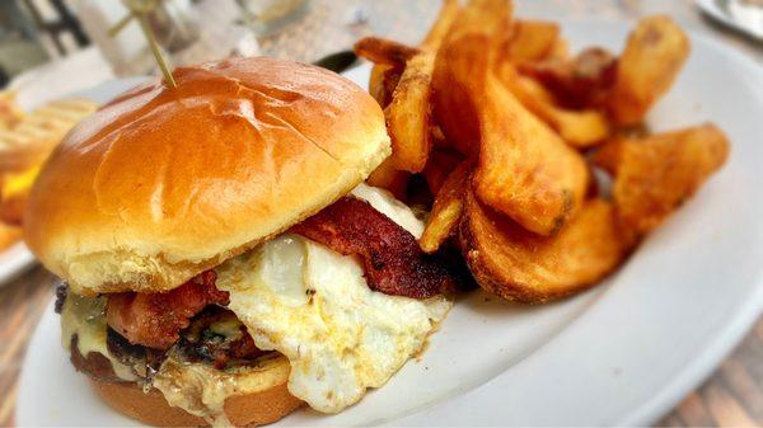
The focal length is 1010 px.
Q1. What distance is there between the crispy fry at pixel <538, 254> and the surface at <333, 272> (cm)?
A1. 6.7cm

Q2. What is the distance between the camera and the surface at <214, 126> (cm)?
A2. 30.5cm

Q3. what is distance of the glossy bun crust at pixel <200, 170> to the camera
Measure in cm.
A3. 29.7cm

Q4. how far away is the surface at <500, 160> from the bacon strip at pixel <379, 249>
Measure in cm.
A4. 4.8cm

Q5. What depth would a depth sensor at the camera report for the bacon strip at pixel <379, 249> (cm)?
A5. 32.6cm

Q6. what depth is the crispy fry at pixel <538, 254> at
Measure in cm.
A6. 32.8cm

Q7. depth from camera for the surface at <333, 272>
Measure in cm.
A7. 31.9cm

